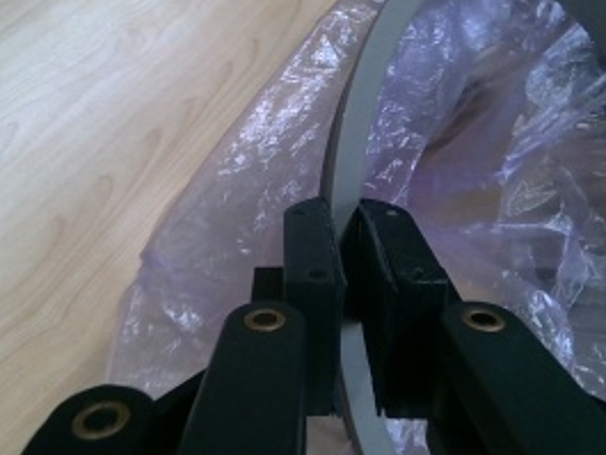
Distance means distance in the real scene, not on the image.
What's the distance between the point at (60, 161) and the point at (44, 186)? ~0.020 m.
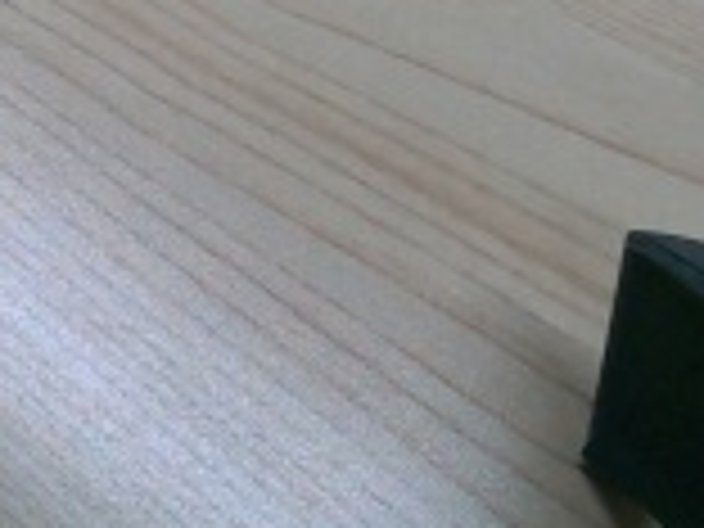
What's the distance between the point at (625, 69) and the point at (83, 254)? ~0.072 m.
